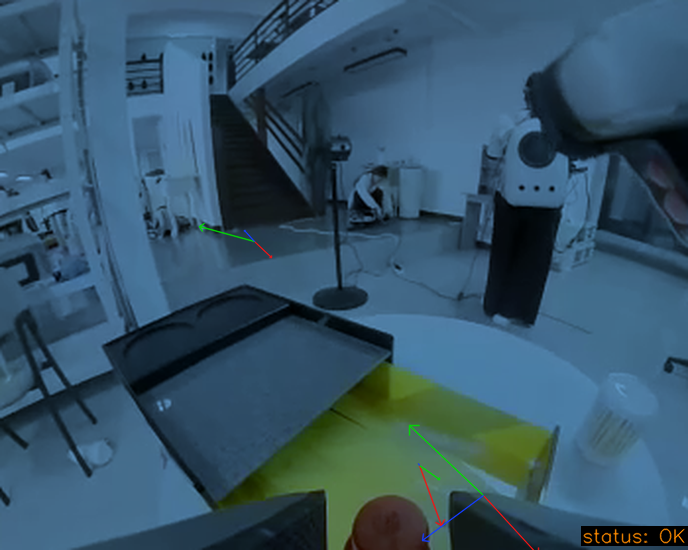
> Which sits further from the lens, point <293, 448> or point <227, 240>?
Point <227, 240>.
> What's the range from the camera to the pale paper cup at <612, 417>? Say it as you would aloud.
Seventeen centimetres.
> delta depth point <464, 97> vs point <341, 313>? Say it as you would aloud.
One hundred forty-seven centimetres.
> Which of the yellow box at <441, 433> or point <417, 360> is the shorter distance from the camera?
The yellow box at <441, 433>.
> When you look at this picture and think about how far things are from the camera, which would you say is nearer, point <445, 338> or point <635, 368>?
Point <445, 338>.
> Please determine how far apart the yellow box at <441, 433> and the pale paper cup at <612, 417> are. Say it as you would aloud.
Sixteen centimetres.
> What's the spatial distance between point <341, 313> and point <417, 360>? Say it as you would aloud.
One hundred sixty-seven centimetres.
